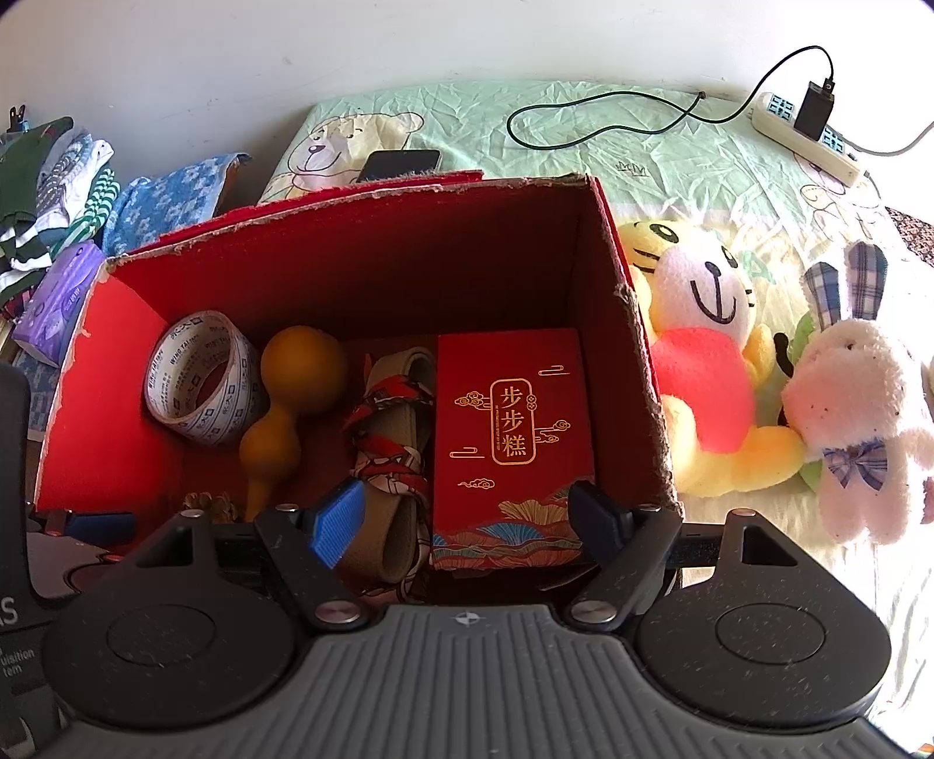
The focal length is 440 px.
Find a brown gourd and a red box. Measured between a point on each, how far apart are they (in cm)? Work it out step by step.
Brown gourd: at (303, 365), depth: about 23.3 cm
Red box: at (513, 420), depth: about 21.8 cm
Offset across the image: about 12.0 cm
Depth offset = 23.3 - 21.8 = 1.5 cm
Straight-line distance = sqrt(offset across the image^2 + depth offset^2) = sqrt(12.0^2 + 1.5^2) = 12.1 cm
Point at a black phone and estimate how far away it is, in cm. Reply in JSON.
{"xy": [384, 164], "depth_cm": 36.4}
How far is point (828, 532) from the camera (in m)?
0.172
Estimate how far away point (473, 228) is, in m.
0.202
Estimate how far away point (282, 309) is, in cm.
25.2
